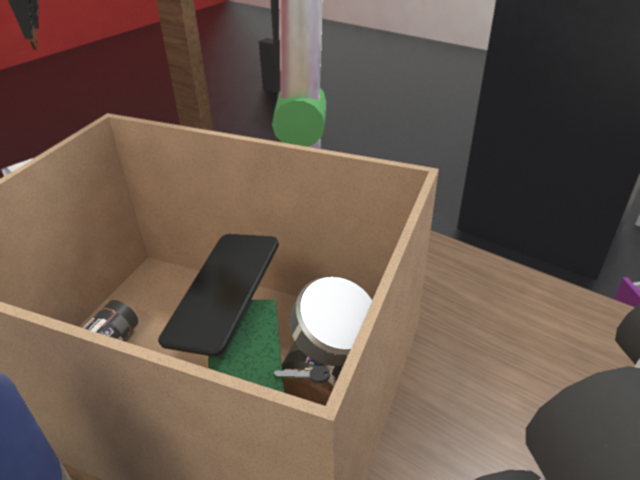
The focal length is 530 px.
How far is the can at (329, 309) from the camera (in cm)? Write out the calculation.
Actual span ≈ 8.6 cm
Endpoints: (309, 357), (343, 278)
Apparent span = sqrt((343 - 309)^2 + (357 - 278)^2) = 86 px
Distance from the camera = focal length * actual span / apparent span = 530 * 8.6 / 86 = 53.0 cm
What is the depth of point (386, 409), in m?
0.532
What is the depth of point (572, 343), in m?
0.627
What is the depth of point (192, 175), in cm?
63.9
